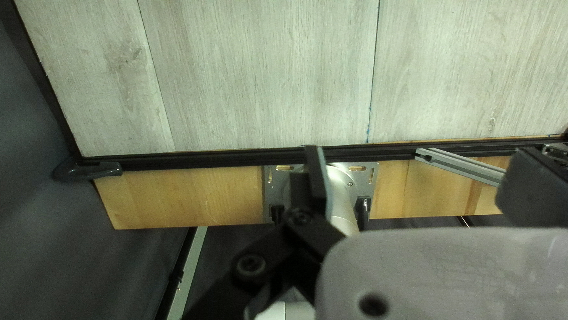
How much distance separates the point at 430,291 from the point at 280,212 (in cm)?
50.5

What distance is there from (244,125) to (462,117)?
0.33m

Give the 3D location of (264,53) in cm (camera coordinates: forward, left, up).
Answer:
(43.9, 2.4, 14.6)

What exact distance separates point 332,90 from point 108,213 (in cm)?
45.6

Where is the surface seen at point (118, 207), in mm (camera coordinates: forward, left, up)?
(579, 296, -86)

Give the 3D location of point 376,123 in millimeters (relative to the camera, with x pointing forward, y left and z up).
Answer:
(488, -145, 55)

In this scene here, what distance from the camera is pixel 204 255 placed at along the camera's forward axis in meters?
0.80

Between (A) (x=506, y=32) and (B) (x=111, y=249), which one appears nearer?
(A) (x=506, y=32)

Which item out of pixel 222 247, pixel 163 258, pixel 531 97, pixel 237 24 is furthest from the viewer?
pixel 222 247

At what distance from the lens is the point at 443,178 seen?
535 millimetres

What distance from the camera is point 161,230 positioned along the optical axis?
2.441 ft

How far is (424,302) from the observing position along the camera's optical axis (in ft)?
0.21

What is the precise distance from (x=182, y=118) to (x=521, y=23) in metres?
0.48

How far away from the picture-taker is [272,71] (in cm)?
45.1

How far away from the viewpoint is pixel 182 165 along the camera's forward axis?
20.30 inches

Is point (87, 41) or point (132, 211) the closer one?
point (87, 41)

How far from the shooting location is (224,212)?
0.58 meters

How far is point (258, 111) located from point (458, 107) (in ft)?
0.98

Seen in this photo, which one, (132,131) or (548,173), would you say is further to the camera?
(132,131)

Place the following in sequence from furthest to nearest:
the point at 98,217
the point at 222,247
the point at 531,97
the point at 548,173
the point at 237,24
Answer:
the point at 222,247, the point at 98,217, the point at 531,97, the point at 237,24, the point at 548,173

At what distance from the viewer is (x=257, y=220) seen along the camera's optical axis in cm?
58.8

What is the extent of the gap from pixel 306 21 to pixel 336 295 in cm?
40.7

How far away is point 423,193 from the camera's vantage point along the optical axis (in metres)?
0.55
